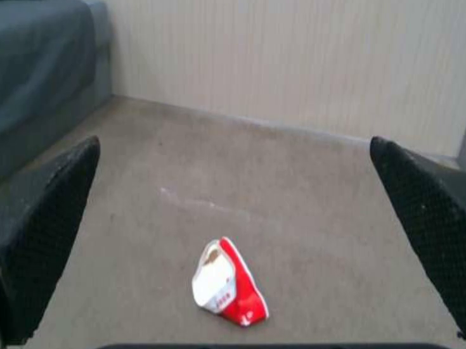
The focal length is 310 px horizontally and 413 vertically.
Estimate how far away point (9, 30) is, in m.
0.745
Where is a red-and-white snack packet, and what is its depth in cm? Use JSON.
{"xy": [223, 286], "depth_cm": 54.1}
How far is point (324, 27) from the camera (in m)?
0.966
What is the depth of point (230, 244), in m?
0.620
